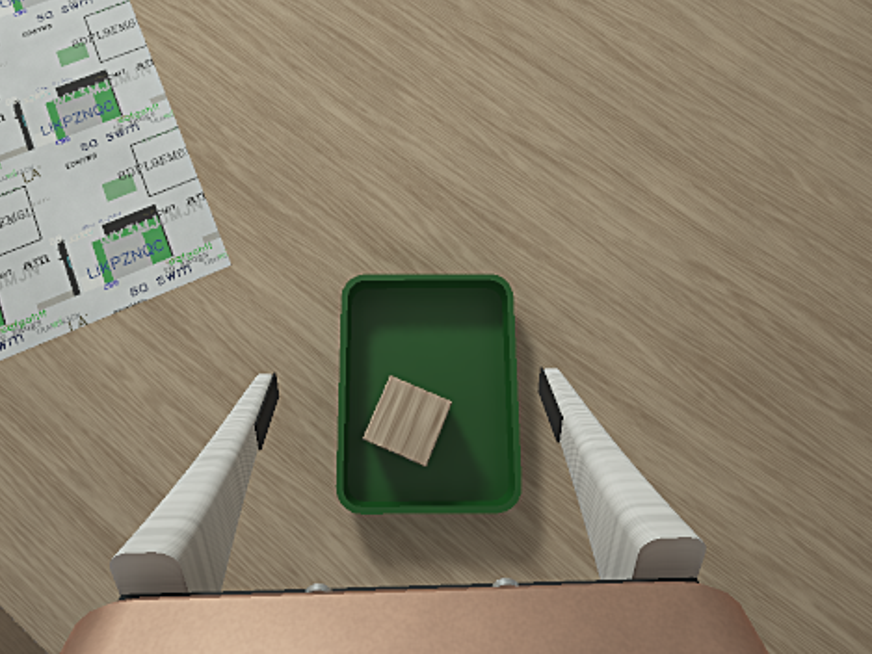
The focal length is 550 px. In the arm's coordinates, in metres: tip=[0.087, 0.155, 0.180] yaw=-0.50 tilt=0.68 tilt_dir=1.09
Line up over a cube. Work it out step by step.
Cube: at (408, 420)
Spot straight below the gripper: (413, 399)
Gap right in the picture ≈ -0.004 m
Gap up in the picture ≈ -0.012 m
Picture right, in the arm's axes = (cos(yaw), sin(yaw)) = (cos(-0.50), sin(-0.50)) = (0.878, -0.479)
Picture up, in the arm's axes = (-sin(yaw), cos(yaw)) = (0.479, 0.878)
Move = gap right × picture right + gap up × picture up = -0.004 × (0.878, -0.479) + (-0.012) × (0.479, 0.878) = (-0.009, -0.009) m
Goal = tip + move = (0.087, 0.155) + (-0.009, -0.009) = (0.078, 0.146) m
Length of the move = √((-0.009)² + (-0.009)²) = 0.013 m
Lined up already (within 0.02 m)? 0.013 < 0.02, so yes
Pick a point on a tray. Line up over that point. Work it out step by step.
Tray: at (441, 357)
Spot straight below the gripper: (413, 399)
Gap right in the picture ≈ 0.020 m
Gap up in the picture ≈ 0.029 m
Picture right, in the arm's axes = (cos(yaw), sin(yaw)) = (cos(-0.50), sin(-0.50)) = (0.878, -0.479)
Picture up, in the arm's axes = (-sin(yaw), cos(yaw)) = (0.479, 0.878)
Move = gap right × picture right + gap up × picture up = 0.020 × (0.878, -0.479) + 0.029 × (0.479, 0.878) = (0.031, 0.016) m
Goal = tip + move = (0.087, 0.155) + (0.031, 0.016) = (0.118, 0.171) m
Length of the move = √(0.031² + 0.016²) = 0.035 m
Lined up already (within 0.02 m)? 0.035 ≥ 0.02, so no
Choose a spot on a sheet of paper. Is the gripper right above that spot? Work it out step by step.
Sheet of paper: at (60, 166)
Spot straight below the gripper: (413, 399)
Gap right in the picture ≈ -0.259 m
Gap up in the picture ≈ 0.179 m
Picture right, in the arm's axes = (cos(yaw), sin(yaw)) = (cos(-0.50), sin(-0.50)) = (0.878, -0.479)
Picture up, in the arm's axes = (-sin(yaw), cos(yaw)) = (0.479, 0.878)
Move = gap right × picture right + gap up × picture up = -0.259 × (0.878, -0.479) + 0.179 × (0.479, 0.878) = (-0.142, 0.281) m
Goal = tip + move = (0.087, 0.155) + (-0.142, 0.281) = (-0.055, 0.436) m
Length of the move = √((-0.142)² + 0.281²) = 0.315 m
Lined up (within 0.02 m)? 0.315 ≥ 0.02, so no
